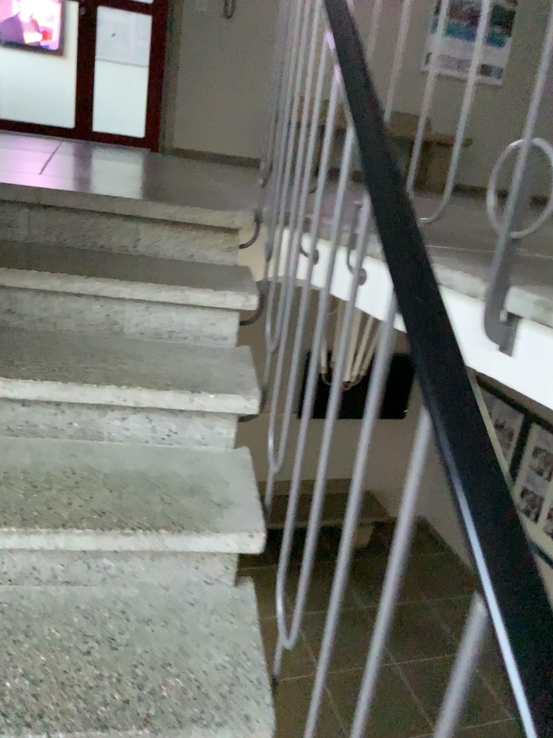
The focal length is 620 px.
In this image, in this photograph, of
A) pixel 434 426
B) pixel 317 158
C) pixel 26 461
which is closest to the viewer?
pixel 434 426

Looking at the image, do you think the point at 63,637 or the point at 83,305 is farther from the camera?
the point at 83,305

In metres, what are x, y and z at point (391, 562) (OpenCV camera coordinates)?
(0.12, 0.21, 0.63)

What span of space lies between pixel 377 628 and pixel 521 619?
0.27m

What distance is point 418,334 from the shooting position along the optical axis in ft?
1.88

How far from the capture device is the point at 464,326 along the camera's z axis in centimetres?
140

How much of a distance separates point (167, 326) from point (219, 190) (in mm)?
791

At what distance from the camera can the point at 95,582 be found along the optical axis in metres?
1.23

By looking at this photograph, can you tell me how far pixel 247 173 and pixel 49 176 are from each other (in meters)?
0.81

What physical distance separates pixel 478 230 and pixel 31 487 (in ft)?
5.73

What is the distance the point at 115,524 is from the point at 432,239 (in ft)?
3.91

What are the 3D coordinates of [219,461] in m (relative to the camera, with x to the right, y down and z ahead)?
(-0.13, 0.23, 1.43)

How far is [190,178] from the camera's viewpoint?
7.70 ft

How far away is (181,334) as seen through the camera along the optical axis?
5.42 ft

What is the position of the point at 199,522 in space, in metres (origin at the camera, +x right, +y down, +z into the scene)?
(-0.15, 0.32, 1.21)

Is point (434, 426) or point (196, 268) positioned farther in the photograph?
point (196, 268)

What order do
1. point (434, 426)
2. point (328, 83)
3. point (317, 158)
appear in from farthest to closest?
1. point (317, 158)
2. point (328, 83)
3. point (434, 426)

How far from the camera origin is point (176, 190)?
7.24ft

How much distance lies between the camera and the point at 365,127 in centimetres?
90

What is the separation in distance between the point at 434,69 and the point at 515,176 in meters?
0.40

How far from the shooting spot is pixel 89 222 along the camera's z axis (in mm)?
1847

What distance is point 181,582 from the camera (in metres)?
1.25

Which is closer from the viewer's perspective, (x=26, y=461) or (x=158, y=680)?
(x=158, y=680)
